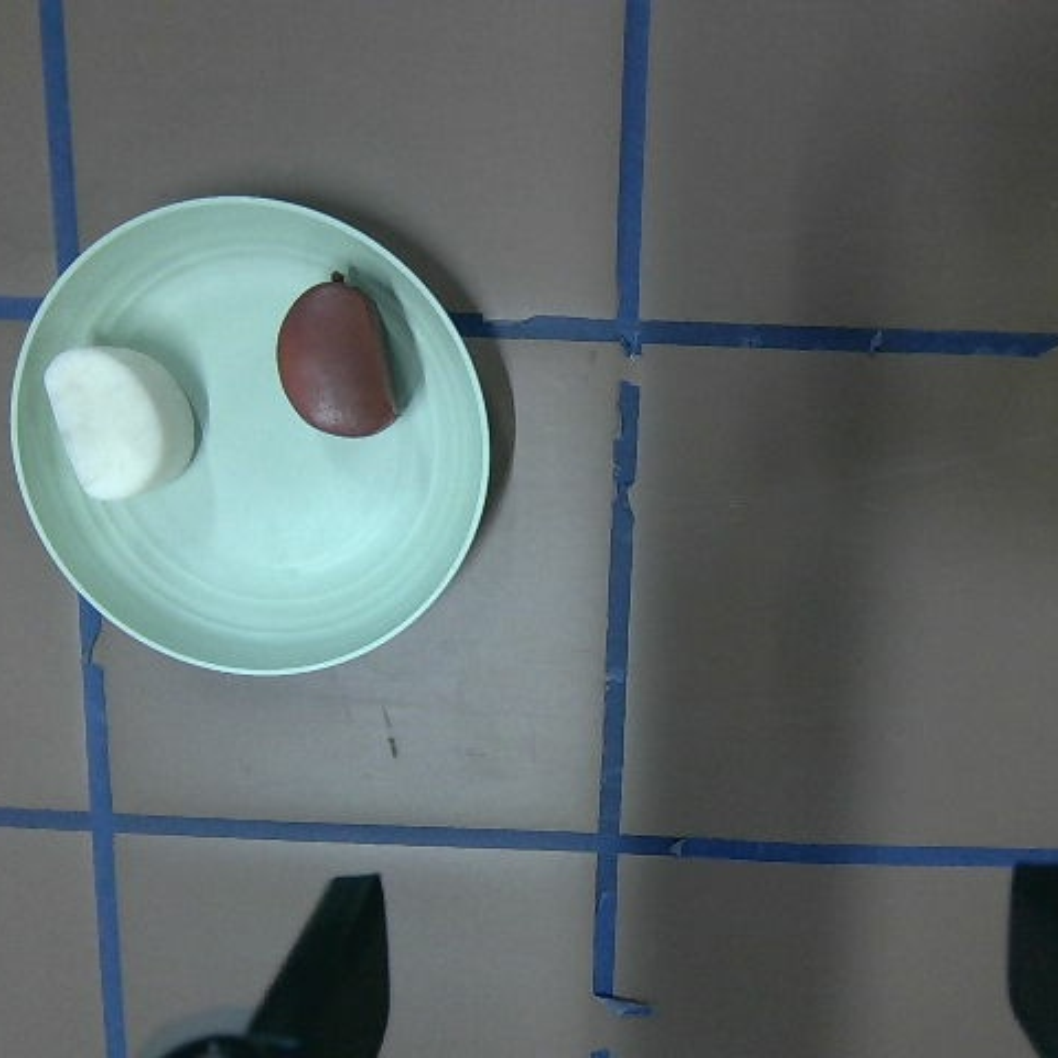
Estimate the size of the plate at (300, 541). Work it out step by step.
True size: about 19.8 cm
Opposite edges: (75, 261), (423, 609)
Size in the image = sqrt((423 - 75)^2 + (609 - 261)^2) = 492 px
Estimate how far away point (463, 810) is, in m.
0.484
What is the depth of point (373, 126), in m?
0.425
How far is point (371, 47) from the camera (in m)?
0.418
